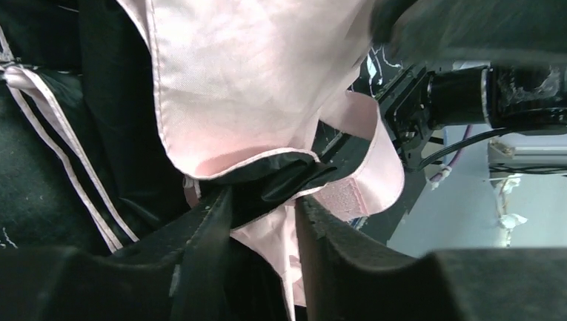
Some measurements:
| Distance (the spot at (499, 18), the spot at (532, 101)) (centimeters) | 26.8 |
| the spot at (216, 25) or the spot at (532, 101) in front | spot at (216, 25) |
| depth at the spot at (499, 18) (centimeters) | 8.2 |
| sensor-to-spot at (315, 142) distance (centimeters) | 23.9 |
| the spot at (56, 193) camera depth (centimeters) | 11.7 |
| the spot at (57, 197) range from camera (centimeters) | 11.7 |
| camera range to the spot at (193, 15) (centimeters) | 9.0 |
